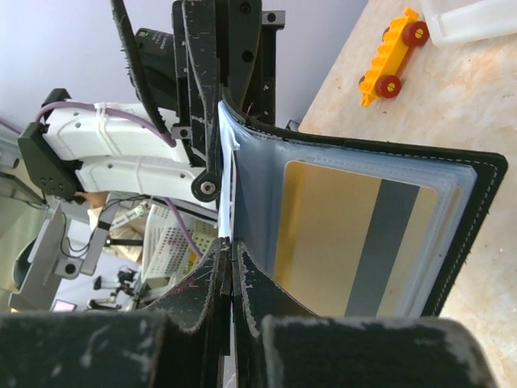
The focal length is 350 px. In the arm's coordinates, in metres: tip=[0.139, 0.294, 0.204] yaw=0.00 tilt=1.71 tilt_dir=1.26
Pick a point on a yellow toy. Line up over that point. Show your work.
Yellow toy: pixel (405, 35)
Going straight down, the gripper lands at: (320, 278)
Error right in the picture ≈ 0.132 m
Error up in the picture ≈ 0.324 m
Picture right, in the arm's axes = (cos(yaw), sin(yaw)) = (cos(0.00), sin(0.00)) = (1.000, 0.000)
Picture up, in the arm's axes = (-sin(yaw), cos(yaw)) = (0.000, 1.000)
Move = error right * picture right + error up * picture up = 0.132 * (1.000, 0.000) + 0.324 * (0.000, 1.000) = (0.132, 0.324) m
New position = tip + move = (0.139, 0.294) + (0.132, 0.324) = (0.271, 0.618) m
Length of the move = sqrt(0.132^2 + 0.324^2) = 0.350 m
Already lined up (within 0.02 m)? 0.350 >= 0.02, so no
